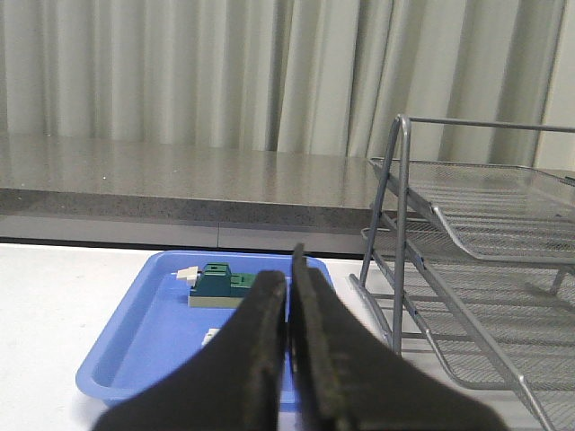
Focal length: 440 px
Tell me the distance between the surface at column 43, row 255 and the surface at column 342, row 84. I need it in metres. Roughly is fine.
about 0.83 metres
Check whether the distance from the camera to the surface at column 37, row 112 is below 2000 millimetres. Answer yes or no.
yes
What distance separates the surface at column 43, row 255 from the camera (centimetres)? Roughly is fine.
about 70 centimetres
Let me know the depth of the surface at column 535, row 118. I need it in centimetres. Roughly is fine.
about 125 centimetres
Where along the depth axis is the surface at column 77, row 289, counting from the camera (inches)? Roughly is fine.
about 24 inches
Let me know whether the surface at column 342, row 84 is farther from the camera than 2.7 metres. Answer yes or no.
no
